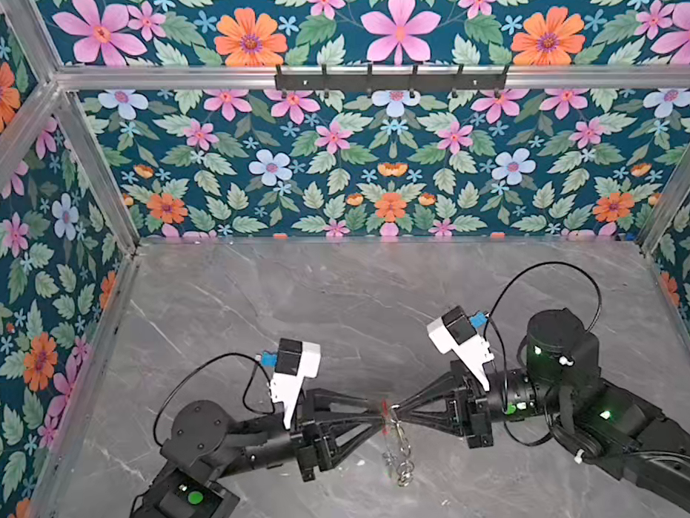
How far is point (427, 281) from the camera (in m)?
1.161
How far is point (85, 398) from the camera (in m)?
1.020
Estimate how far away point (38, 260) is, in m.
0.946
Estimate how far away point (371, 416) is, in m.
0.608
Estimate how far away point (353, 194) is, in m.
1.172
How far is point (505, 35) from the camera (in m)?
0.909
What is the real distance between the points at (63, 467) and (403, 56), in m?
0.916
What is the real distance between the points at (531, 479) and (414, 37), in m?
0.759
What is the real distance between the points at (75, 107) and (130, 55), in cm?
15.4
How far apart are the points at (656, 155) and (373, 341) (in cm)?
68.3
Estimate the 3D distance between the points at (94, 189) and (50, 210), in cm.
15.1
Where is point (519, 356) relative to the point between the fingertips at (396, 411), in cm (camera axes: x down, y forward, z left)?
-6.7, -2.4, -13.7
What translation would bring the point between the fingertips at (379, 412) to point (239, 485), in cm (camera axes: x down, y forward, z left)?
17.8, 26.1, 22.1
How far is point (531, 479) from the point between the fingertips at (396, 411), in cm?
38.8
